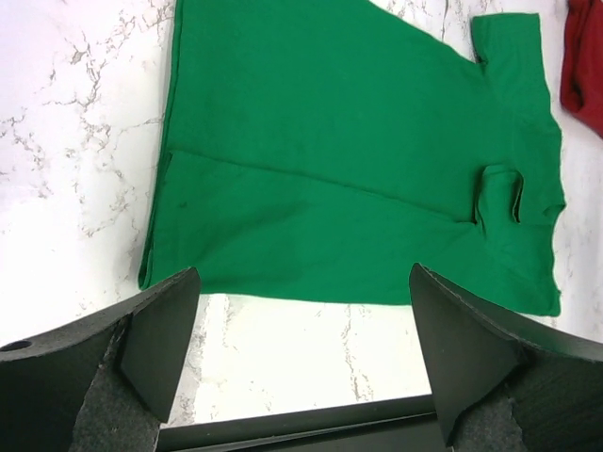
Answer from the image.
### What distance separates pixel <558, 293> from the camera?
56.8 centimetres.

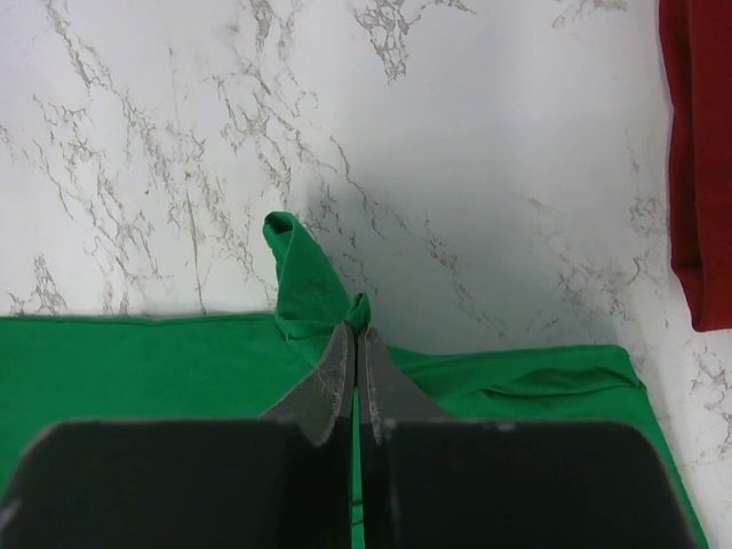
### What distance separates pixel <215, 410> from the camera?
31.7 centimetres.

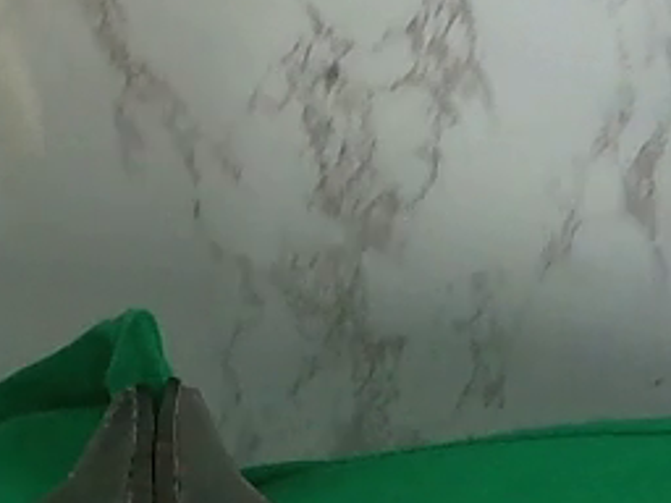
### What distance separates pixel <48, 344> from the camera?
25.8 centimetres.

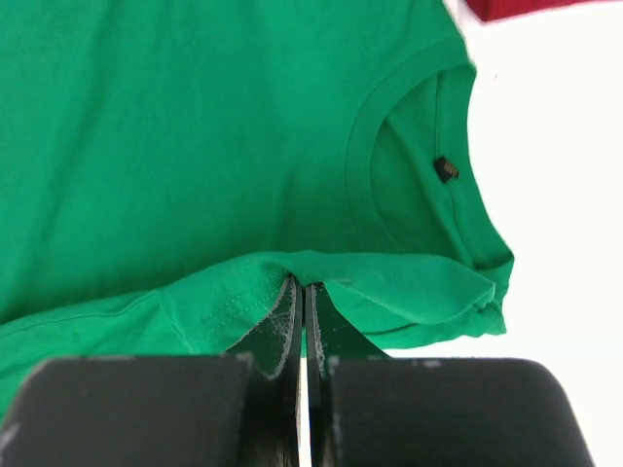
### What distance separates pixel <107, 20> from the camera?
24.9 centimetres.

